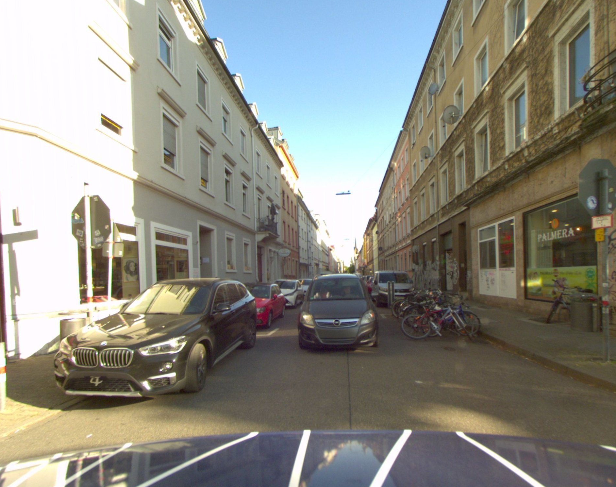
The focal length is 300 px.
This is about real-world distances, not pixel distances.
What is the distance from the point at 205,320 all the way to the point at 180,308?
1539mm

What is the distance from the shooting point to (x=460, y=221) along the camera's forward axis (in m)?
15.3

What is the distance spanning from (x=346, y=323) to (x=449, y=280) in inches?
583

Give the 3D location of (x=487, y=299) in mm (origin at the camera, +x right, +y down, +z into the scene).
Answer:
(7274, 2297, 11967)

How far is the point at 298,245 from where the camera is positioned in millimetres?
37082

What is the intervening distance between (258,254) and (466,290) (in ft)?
41.9

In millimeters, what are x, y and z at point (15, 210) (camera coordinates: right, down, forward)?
(-5710, -620, 5894)

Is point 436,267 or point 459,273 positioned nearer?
point 459,273

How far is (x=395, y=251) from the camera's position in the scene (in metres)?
35.8

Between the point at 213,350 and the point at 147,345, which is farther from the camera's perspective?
the point at 213,350

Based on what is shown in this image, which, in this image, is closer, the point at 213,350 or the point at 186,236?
the point at 213,350

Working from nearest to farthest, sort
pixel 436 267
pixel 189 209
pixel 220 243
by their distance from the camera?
pixel 189 209, pixel 220 243, pixel 436 267

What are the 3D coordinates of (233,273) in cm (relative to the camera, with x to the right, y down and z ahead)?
(-407, 166, 1592)

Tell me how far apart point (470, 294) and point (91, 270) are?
52.1ft

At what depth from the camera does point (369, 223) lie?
73.9 metres

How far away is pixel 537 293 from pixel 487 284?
10.2ft

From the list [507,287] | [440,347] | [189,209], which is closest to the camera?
[440,347]

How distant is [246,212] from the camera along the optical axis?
19.4m

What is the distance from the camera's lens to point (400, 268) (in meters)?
33.3

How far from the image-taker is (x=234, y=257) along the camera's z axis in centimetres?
1651

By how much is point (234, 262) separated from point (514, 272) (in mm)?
12786

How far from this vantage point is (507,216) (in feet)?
34.6

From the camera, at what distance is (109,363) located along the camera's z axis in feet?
10.9
